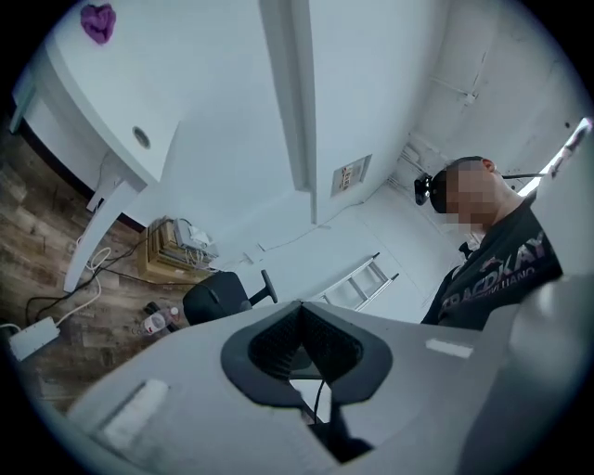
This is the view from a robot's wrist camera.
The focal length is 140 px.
range to the spot at pixel 391,139	125 cm.
the spot at pixel 377,174 to the spot at pixel 253,151 depth separation	91 cm.
depth margin the spot at pixel 335,299 over the spot at pixel 199,313	114 cm.
depth reading for the spot at pixel 223,186	91 cm.
est. distance the spot at pixel 377,174 to the spot at pixel 199,313	226 cm.
